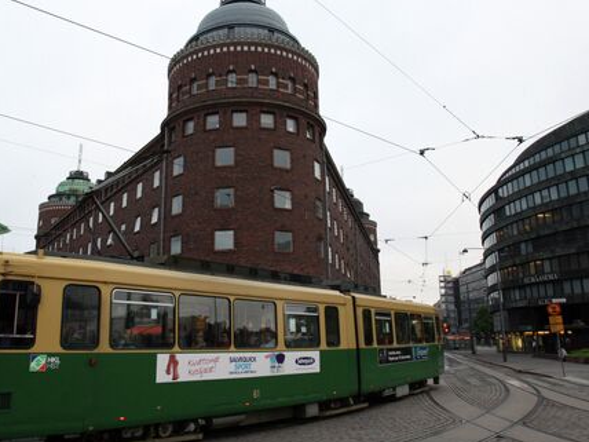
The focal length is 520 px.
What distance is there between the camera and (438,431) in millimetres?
11769

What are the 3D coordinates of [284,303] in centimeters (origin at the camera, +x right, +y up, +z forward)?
(-27, -195, 1236)

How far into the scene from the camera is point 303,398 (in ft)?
41.4

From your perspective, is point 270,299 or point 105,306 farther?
point 270,299

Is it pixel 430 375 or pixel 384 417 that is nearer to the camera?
pixel 384 417

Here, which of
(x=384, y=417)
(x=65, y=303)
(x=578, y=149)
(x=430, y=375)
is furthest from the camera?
(x=578, y=149)

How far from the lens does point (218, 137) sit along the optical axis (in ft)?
106

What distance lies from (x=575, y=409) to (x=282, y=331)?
29.3ft

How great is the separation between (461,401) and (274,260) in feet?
50.7

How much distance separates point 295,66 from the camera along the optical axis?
34.4 meters

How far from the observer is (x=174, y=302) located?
9855mm

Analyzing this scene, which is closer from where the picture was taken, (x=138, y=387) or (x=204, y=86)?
(x=138, y=387)

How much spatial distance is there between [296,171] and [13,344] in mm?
26227

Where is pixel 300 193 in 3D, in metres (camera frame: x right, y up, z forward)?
(0.33, 1.73, 32.81)

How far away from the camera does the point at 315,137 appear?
35.5 metres

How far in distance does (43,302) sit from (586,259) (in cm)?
6049

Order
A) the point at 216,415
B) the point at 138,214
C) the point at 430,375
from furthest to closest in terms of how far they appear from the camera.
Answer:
the point at 138,214 → the point at 430,375 → the point at 216,415

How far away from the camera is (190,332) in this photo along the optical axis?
10.1m

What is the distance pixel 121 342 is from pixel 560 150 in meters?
63.5

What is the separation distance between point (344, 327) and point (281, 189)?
60.3 ft

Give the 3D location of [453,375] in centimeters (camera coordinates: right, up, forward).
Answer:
(817, -800, 2814)

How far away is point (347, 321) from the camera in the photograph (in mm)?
14643

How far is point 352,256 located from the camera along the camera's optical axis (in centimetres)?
5197
